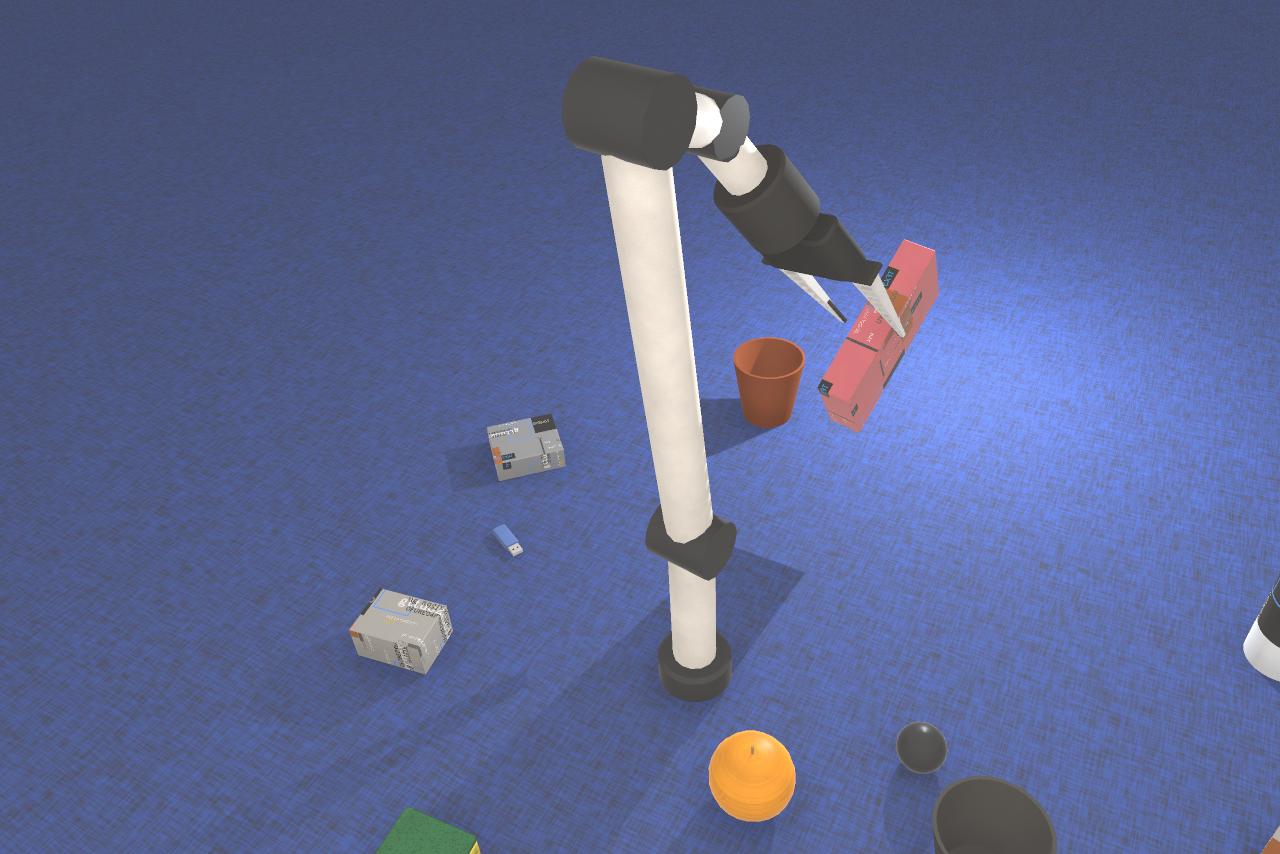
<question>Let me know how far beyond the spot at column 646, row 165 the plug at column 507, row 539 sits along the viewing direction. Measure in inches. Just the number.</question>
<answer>21.4</answer>
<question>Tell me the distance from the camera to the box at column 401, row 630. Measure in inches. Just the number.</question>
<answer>38.1</answer>
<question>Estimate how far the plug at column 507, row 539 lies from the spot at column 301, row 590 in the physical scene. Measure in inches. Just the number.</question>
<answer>8.9</answer>
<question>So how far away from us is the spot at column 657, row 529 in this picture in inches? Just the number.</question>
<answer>32.5</answer>
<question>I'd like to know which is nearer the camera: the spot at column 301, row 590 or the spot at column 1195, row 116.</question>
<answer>spot at column 301, row 590</answer>
